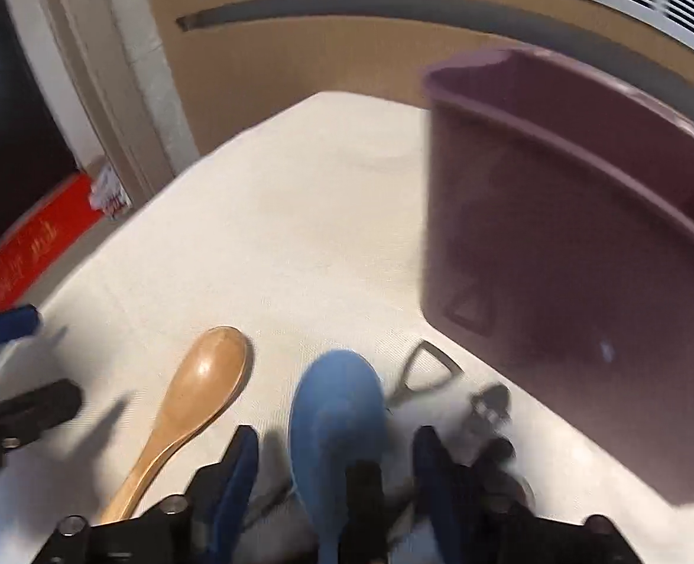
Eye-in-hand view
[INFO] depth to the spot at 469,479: 79 millimetres.
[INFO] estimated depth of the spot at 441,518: 74 millimetres.
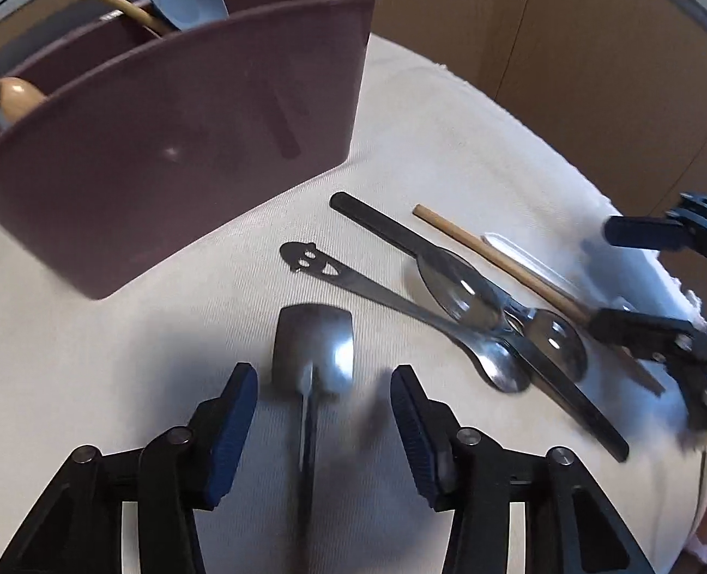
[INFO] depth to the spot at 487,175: 197 millimetres.
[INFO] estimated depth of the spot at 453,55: 545 millimetres.
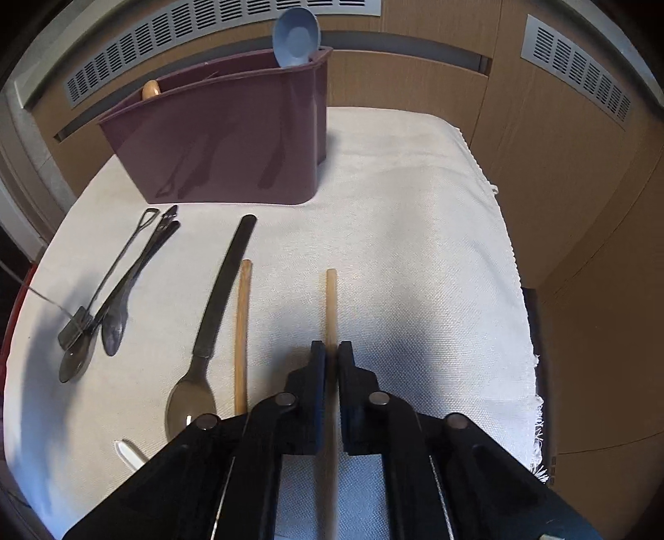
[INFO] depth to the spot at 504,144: 288 millimetres.
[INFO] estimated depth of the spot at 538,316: 604 millimetres.
